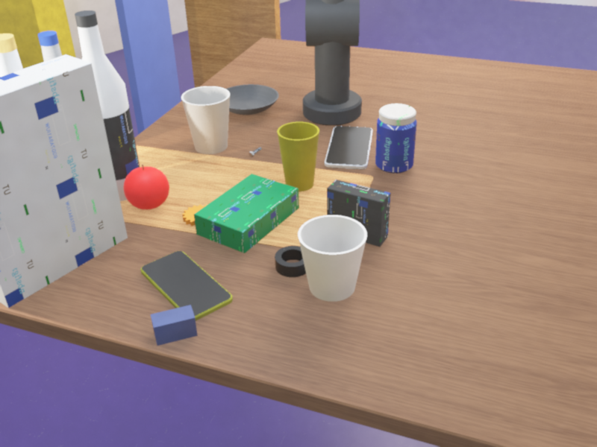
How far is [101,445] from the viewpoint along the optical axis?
1714 mm

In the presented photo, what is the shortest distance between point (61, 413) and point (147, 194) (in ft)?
3.41

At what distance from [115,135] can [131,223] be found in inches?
5.50

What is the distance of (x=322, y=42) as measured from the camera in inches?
49.45

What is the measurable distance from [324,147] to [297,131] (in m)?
0.15

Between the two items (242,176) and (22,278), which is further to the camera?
(242,176)

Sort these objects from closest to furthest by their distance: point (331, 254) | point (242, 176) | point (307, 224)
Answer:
point (331, 254), point (307, 224), point (242, 176)

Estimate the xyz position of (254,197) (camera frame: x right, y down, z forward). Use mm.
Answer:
(-69, -40, 1026)

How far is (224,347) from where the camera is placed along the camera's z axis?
812 millimetres

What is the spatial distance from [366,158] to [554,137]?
37.3 centimetres

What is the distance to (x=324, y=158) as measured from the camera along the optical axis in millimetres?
1212

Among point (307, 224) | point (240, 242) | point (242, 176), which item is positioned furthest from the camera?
point (242, 176)

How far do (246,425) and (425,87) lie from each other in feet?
3.23

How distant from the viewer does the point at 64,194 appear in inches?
35.17

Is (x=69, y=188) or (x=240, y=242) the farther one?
(x=240, y=242)

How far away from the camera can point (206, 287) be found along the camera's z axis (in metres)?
0.90

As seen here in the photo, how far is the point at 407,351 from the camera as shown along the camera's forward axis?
799 millimetres

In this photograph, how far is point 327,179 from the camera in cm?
114.3

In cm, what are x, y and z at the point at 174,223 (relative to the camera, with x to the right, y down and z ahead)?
(-19.5, -0.1, 104.3)

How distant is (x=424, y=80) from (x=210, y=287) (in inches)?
33.27

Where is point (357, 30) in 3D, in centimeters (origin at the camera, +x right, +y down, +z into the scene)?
(11.0, -35.9, 122.8)

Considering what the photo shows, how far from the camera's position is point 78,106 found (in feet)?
2.84
